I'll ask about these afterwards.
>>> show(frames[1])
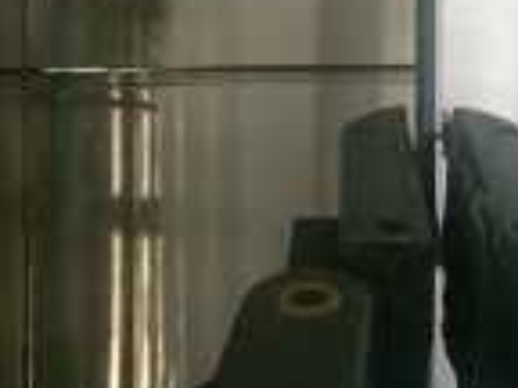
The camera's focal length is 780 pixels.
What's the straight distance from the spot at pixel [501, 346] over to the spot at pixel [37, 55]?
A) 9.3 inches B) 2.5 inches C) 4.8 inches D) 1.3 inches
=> C
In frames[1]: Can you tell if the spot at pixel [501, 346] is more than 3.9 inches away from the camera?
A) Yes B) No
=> B
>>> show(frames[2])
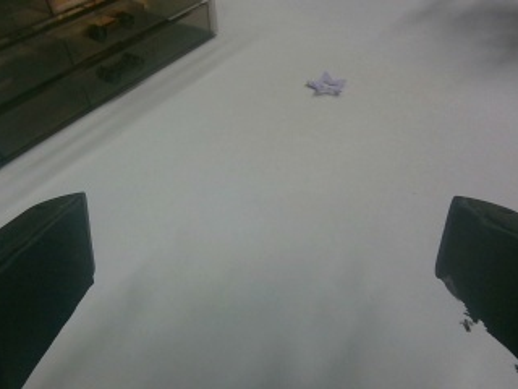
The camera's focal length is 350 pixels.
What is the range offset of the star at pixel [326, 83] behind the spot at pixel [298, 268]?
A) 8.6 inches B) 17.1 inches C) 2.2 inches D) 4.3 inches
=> D
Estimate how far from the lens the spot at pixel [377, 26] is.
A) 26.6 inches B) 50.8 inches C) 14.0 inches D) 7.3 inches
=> C
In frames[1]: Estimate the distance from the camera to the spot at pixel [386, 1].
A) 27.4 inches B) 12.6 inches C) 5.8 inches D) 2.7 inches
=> C
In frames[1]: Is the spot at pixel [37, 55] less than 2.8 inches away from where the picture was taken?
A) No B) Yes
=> A
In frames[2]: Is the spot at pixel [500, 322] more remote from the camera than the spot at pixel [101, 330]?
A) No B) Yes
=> A
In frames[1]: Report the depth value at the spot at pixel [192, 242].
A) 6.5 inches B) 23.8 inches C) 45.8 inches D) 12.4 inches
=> A
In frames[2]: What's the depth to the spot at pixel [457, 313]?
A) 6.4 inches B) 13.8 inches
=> A
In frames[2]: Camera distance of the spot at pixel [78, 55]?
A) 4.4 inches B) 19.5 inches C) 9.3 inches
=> C
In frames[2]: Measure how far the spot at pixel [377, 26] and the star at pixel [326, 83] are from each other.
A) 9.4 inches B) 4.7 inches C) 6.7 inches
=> B
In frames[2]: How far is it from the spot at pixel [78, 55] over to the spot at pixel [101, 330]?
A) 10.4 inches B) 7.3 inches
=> B
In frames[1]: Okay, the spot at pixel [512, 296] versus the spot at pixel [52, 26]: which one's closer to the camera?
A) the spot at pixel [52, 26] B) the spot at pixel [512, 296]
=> B
